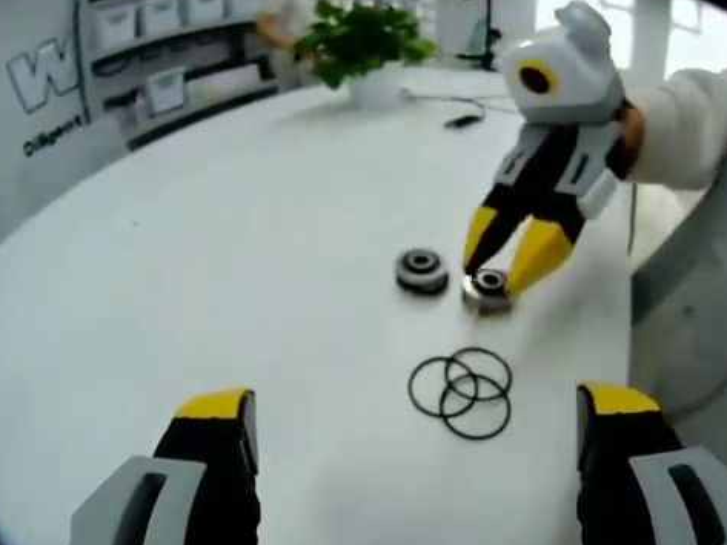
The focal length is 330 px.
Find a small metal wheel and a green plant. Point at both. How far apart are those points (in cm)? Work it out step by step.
Small metal wheel: pixel (420, 270), depth ≈ 25.2 cm
Green plant: pixel (351, 40), depth ≈ 66.4 cm
Difference across the image ≈ 52.3 cm
Depth difference = 66.4 − 25.2 = 41.2 cm
Total distance = √(difference across the image² + depth difference²) = √(52.3² + 41.2²) = 66.6 cm
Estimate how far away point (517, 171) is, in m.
0.226
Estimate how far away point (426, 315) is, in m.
0.239
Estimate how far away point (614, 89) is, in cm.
17.2
